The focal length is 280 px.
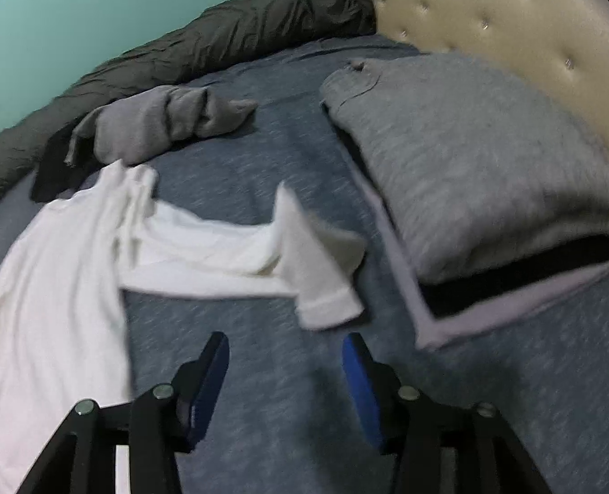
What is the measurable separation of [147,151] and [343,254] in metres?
0.44

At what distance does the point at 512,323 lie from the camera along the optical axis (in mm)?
183

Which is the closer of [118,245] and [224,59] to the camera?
[118,245]

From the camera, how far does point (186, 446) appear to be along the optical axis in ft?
0.20

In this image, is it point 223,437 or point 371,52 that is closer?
point 223,437

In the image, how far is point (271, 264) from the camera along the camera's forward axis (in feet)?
0.80

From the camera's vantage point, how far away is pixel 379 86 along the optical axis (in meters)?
0.26

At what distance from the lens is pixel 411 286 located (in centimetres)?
21.3

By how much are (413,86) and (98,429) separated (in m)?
0.33

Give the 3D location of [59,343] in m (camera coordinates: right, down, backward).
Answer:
(-0.332, 0.125, -0.249)

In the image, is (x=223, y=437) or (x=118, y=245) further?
(x=118, y=245)

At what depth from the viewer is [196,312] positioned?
257 millimetres

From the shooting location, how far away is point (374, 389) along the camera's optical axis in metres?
0.08

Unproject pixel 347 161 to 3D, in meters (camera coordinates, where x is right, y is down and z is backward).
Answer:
(0.057, -0.114, -0.356)

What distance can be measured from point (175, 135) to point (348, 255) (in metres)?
0.40

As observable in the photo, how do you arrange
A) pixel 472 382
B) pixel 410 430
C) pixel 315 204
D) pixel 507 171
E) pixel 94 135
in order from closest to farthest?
pixel 410 430
pixel 507 171
pixel 472 382
pixel 315 204
pixel 94 135

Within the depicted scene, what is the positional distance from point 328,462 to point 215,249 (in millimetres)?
231

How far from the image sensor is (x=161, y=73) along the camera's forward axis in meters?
0.68

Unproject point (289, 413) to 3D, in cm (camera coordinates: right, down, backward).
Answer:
(-1.0, 12.4, -18.1)

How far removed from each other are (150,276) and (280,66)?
25.80 inches

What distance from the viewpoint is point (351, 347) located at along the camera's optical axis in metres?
0.11

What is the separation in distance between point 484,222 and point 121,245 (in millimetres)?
402

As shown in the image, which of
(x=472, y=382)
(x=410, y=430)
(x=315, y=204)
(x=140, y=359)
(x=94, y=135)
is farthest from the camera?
(x=94, y=135)
